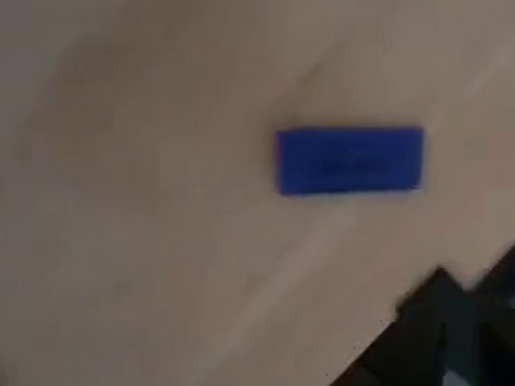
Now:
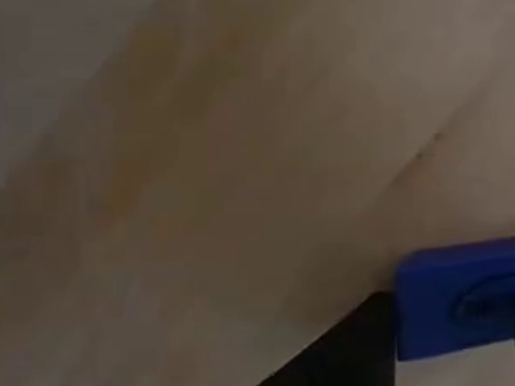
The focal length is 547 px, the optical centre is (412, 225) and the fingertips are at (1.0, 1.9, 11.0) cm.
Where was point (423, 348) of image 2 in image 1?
[297, 187]
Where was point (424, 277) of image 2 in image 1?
[300, 144]
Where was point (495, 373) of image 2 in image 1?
[367, 221]
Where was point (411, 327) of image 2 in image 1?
[289, 172]
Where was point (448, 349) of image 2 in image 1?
[315, 191]
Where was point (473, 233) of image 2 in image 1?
[334, 121]
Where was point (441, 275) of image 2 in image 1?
[312, 144]
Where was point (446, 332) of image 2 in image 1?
[315, 179]
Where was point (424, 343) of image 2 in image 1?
[299, 183]
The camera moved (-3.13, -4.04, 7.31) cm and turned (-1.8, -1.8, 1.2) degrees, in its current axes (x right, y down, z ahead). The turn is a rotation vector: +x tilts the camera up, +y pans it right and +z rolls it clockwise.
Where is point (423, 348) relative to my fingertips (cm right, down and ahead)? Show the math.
Match in image 1: (297, 187)
Lens distortion: small
With the camera's turn undone = (297, 187) rotated by (1.8, 1.8, -1.2) degrees = (314, 172)
Disparity in y = 172 − 348 = -176 px
Pixels from centre = 172 − 225 = -53 px
Depth = (focal length × move down − pixels from centre × move ahead) ÷ disparity = (547 × (-4.04) − (-53) × 7.31) ÷ (-176) = (-2209.88 − (-387.43)) ÷ (-176) = -1822.45 ÷ (-176) = 10.4 cm
Right of the camera = (x − centre x) × depth ÷ focal length = (423 − 412) × 10.4 ÷ 547 = 0.2 cm
Down from the camera = (y − centre y) × depth ÷ focal length = (348 − 225) × 10.4 ÷ 547 = 2.3 cm
From the fingertips = (right, down, depth) − fingertips = (0.2, 2.3, 10.4) − (1.0, 1.9, 11.0) = (-0.8, 0.4, -0.6) cm
Would closing now pinch that exact spot? yes
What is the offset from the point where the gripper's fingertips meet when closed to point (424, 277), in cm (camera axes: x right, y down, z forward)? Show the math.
Match in image 1: (300, 144)
Lens distortion: small
With the camera's turn undone = (300, 144) rotated by (1.8, 1.8, -1.2) degrees = (315, 129)
Disparity in y = 129 − 277 = -148 px
Pixels from centre = 129 − 225 = -96 px
Depth = (focal length × move down − pixels from centre × move ahead) ÷ disparity = (547 × (-4.04) − (-96) × 7.31) ÷ (-148) = (-2209.88 − (-701.76)) ÷ (-148) = -1508.12 ÷ (-148) = 10.2 cm
Right of the camera = (x − centre x) × depth ÷ focal length = (424 − 412) × 10.2 ÷ 547 = 0.2 cm
Down from the camera = (y − centre y) × depth ÷ focal length = (277 − 225) × 10.2 ÷ 547 = 1.0 cm
From the fingertips = (right, down, depth) − fingertips = (0.2, 1.0, 10.2) − (1.0, 1.9, 11.0) = (-0.8, -0.9, -0.8) cm
Would closing now pinch that exact spot? maybe
